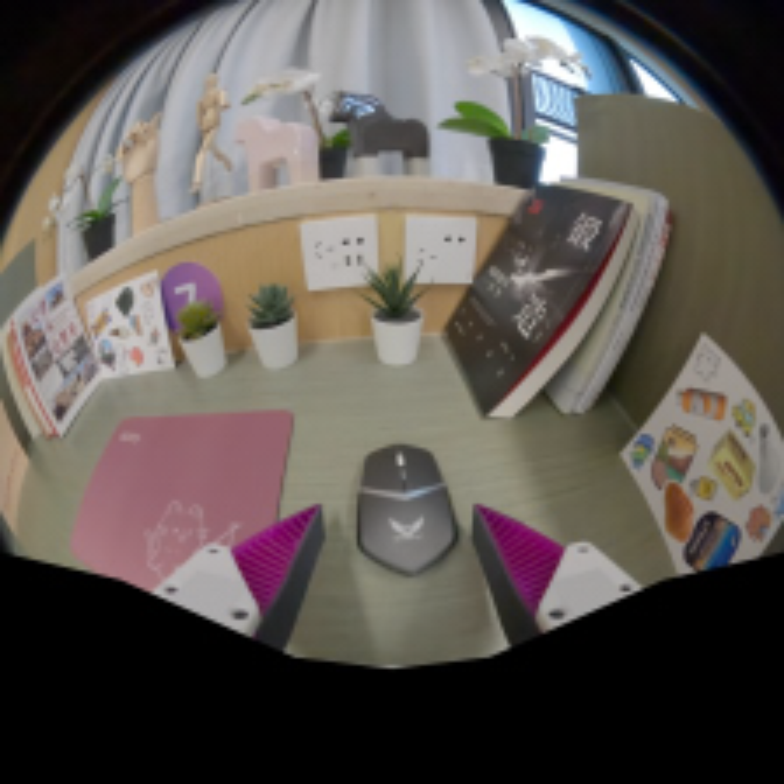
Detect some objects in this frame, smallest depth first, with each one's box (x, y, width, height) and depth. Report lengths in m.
1. black computer mouse: [357, 444, 101, 130]; 0.185 m
2. pink mouse pad: [70, 410, 224, 182]; 0.207 m
3. black book: [444, 186, 193, 230]; 0.237 m
4. small potted succulent: [360, 259, 67, 105]; 0.322 m
5. small potted succulent: [248, 284, 50, 84]; 0.326 m
6. purple round sign: [161, 262, 63, 70]; 0.327 m
7. white power outlet: [301, 214, 77, 76]; 0.329 m
8. small potted succulent: [175, 301, 53, 77]; 0.333 m
9. white power outlet: [406, 214, 70, 70]; 0.342 m

